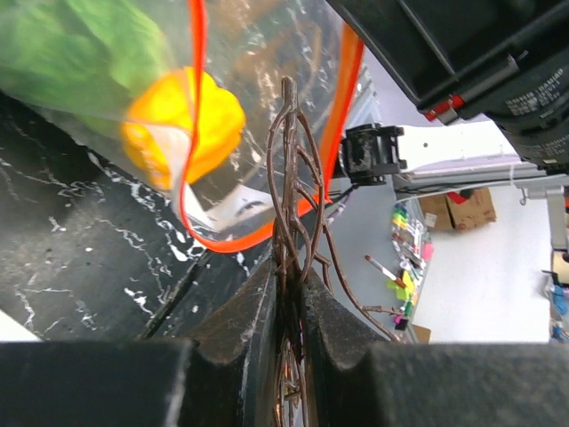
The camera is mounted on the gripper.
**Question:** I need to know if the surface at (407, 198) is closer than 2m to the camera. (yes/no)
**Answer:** yes

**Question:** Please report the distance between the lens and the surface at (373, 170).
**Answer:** 534mm

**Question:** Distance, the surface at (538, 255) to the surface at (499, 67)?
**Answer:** 2629mm

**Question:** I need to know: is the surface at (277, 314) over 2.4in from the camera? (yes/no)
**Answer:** yes

